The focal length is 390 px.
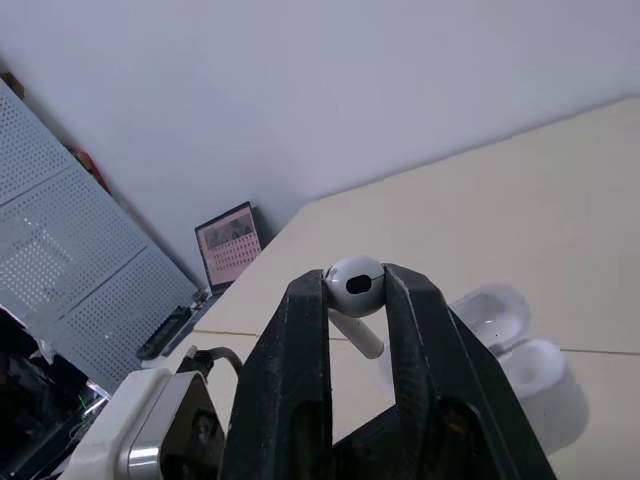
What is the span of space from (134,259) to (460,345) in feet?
4.064

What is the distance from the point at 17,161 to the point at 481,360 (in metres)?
1.288

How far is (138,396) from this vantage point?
12.7 cm

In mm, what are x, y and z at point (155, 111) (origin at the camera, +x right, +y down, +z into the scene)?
(-388, -303, 901)

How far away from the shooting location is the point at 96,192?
112.4 centimetres

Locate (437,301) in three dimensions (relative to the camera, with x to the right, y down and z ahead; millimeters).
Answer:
(24, 12, 78)

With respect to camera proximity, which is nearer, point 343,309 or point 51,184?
point 343,309

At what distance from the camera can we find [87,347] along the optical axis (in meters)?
1.049

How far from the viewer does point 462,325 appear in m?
0.074

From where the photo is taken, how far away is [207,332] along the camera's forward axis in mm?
616

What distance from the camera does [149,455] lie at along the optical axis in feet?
0.353

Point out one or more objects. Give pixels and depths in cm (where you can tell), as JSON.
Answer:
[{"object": "white earbud", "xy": [353, 282], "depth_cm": 9.8}, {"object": "blurred case", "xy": [506, 334]}]

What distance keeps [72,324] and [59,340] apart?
0.049m

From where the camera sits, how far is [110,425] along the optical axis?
116 millimetres

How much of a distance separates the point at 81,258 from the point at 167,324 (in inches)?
12.04

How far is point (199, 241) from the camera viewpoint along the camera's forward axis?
1.054 meters

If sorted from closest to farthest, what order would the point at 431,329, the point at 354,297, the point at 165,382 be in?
the point at 431,329 → the point at 354,297 → the point at 165,382

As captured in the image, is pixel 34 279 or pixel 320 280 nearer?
pixel 320 280
